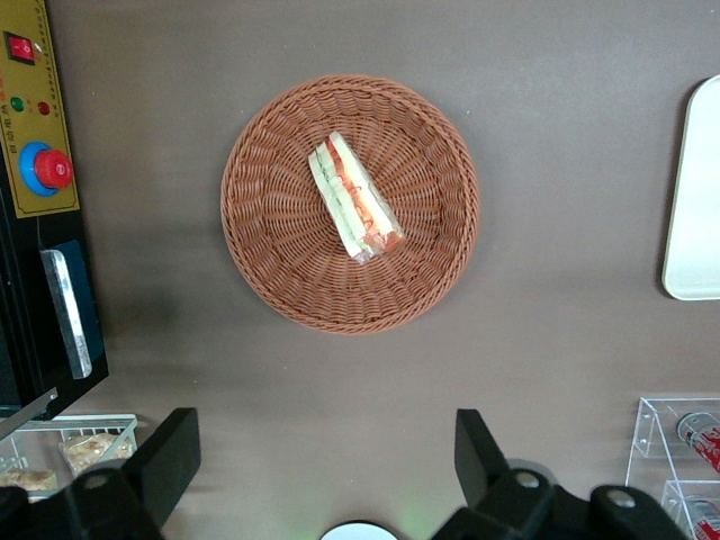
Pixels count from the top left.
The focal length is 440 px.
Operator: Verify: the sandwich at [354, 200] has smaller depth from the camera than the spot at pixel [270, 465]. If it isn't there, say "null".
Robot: Yes
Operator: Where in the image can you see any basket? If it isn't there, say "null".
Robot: [269, 260]
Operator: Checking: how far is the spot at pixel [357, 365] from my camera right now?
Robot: The spot at pixel [357, 365] sits about 604 millimeters away.
